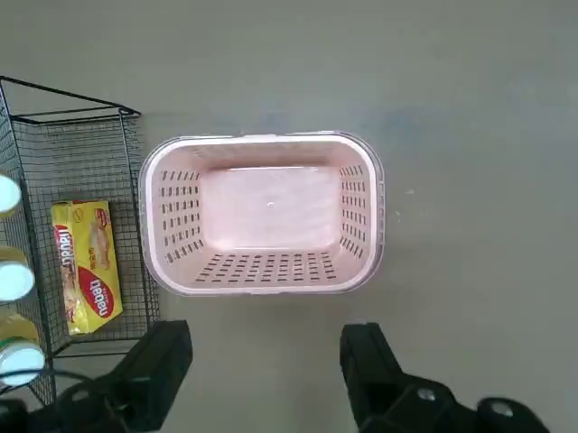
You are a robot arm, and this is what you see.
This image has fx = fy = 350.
**Question:** Work out which of the yellow pack seen at column 81, row 223 and the bottle seen at column 16, row 277 is closer to the camera. Reply in plain English.
**Answer:** That's the bottle.

**Question:** What is the length of the yellow pack seen at column 81, row 223 at its widest or tallest, whichever is longer? Reply in plain English.
**Answer:** Probably 200 mm.

**Question:** Would the yellow pack seen at column 81, row 223 go between two walls 38 mm apart? Return a boolean.
**Answer:** False

